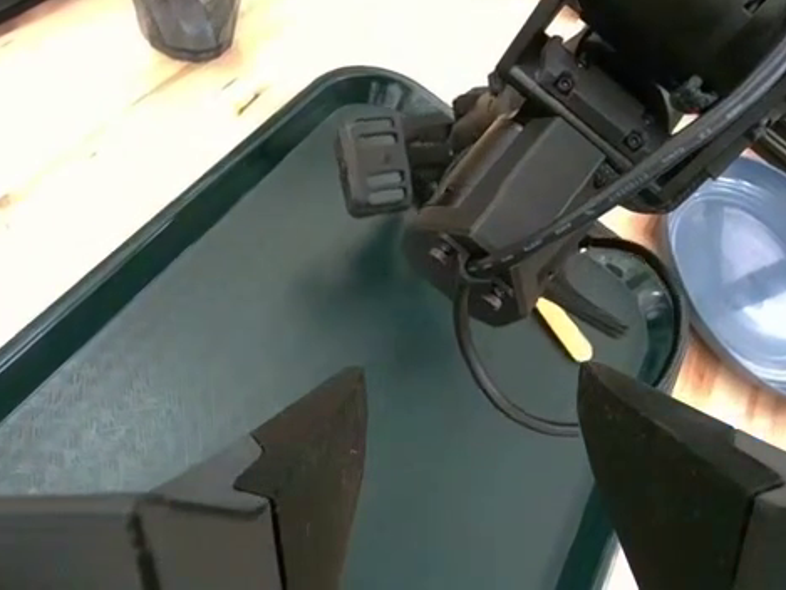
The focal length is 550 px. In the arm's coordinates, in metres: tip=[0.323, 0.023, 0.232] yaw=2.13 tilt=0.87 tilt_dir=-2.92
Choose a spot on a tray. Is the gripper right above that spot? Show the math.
Tray: pixel (258, 294)
Where the gripper would land: (290, 499)
Offset right in the image ≈ -0.033 m
Offset up in the image ≈ 0.124 m
Image right, in the arm's axes = (cos(yaw), sin(yaw)) = (cos(2.13), sin(2.13)) = (-0.531, 0.848)
Image up, in the arm's axes = (-sin(yaw), cos(yaw)) = (-0.848, -0.531)
Move = offset right × image right + offset up × image up = -0.033 × (-0.531, 0.848) + 0.124 × (-0.848, -0.531) = (-0.088, -0.094) m
Goal = tip + move = (0.323, 0.023) + (-0.088, -0.094) = (0.235, -0.071) m
Length of the move = √((-0.088)² + (-0.094)²) = 0.129 m
Lined up (within 0.02 m)? 0.129 ≥ 0.02, so no
